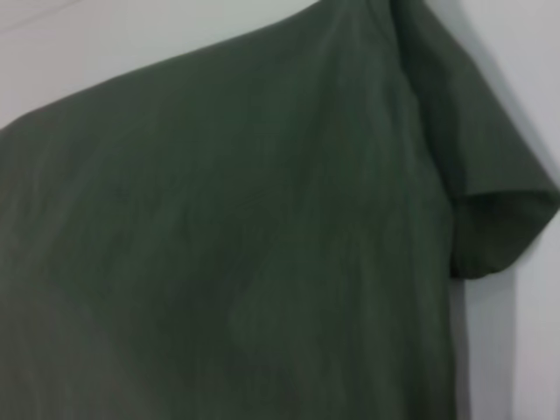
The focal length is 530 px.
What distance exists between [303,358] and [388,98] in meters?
0.12

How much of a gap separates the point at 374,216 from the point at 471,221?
1.51 inches

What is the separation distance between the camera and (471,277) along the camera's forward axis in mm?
216

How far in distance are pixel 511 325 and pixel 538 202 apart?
49 mm

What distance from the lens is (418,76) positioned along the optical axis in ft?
0.77

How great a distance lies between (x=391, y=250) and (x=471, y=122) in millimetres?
62

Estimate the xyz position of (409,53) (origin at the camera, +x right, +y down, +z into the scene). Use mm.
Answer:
(56, -71, 239)

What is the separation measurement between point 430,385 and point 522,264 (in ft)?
0.20

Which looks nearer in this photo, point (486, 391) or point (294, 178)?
point (486, 391)

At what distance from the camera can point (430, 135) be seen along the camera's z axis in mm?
225

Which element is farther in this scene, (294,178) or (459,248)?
(294,178)

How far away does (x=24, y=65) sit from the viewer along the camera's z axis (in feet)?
1.34

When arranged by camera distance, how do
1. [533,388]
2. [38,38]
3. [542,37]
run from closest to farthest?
[533,388]
[542,37]
[38,38]

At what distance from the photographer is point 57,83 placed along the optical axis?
15.16 inches

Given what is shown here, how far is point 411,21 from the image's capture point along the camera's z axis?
24.0 centimetres

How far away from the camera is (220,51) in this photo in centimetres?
29.4

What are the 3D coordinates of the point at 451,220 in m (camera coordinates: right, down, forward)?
(0.067, 0.004, 0.213)

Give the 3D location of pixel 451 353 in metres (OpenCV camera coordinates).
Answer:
(0.065, 0.056, 0.210)

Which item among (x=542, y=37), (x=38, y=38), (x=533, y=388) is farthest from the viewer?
(x=38, y=38)

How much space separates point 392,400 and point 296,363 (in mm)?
43

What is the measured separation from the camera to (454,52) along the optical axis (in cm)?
23.2

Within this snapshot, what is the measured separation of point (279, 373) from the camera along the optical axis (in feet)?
0.77
